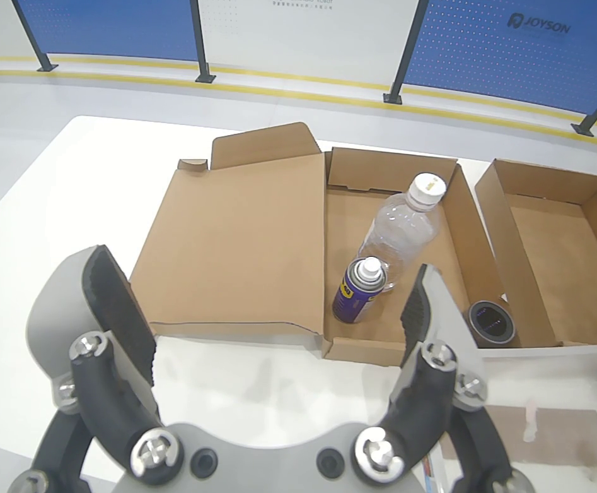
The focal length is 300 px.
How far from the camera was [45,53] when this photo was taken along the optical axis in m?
2.329

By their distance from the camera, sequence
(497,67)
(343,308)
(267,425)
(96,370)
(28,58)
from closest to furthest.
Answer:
(96,370)
(267,425)
(343,308)
(497,67)
(28,58)

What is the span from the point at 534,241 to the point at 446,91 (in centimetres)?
225.0

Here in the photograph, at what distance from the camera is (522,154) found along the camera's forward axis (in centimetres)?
207.7

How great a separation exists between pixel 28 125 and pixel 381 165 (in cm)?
258.0

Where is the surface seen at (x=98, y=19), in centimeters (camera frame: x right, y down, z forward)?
(-153.2, -175.1, 209.3)

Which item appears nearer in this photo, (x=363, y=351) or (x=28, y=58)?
(x=363, y=351)

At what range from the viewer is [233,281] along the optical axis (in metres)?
0.384

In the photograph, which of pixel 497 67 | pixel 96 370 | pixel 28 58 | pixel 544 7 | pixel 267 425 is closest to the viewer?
pixel 96 370

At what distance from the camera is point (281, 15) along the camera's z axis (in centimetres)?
201.3

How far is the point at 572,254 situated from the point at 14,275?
2.877ft

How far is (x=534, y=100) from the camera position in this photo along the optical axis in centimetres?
228.0

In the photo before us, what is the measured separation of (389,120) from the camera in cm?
218.5

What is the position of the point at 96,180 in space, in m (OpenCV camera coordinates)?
(-0.371, -0.121, 0.514)

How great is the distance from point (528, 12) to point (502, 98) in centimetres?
58.2

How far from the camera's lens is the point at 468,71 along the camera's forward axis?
219.0cm

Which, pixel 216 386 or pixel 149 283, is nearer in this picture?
pixel 216 386

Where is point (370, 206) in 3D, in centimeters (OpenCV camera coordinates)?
(12.1, -6.8, 52.7)

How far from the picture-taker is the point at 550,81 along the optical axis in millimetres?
2152

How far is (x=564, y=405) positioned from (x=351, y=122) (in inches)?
81.01

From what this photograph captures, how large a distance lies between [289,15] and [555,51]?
1.766m

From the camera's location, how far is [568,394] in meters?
0.377

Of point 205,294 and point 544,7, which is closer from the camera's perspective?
point 205,294
